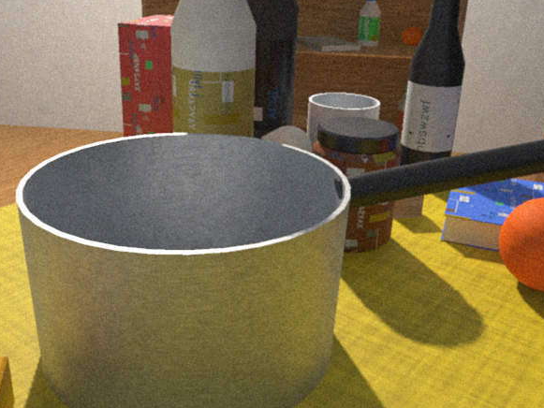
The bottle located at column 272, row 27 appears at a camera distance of seventy centimetres.
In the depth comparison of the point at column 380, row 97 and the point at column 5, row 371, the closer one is the point at column 5, row 371.
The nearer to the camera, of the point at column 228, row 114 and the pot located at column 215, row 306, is the pot located at column 215, row 306.
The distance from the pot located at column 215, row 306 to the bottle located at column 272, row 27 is forty-eight centimetres.
